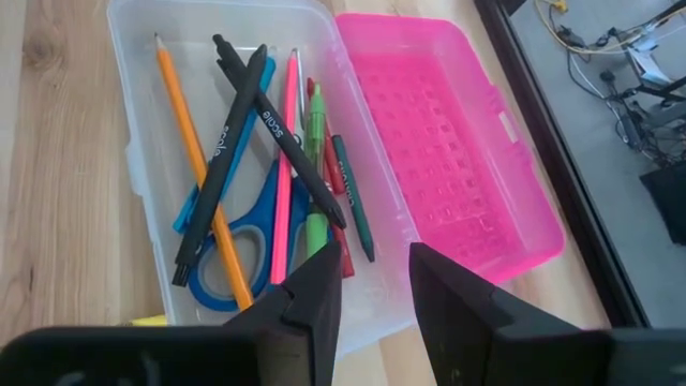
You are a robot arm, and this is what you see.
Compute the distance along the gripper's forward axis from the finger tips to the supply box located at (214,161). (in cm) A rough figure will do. 8 cm from the fingertips.
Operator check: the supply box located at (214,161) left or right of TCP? I'd say left.
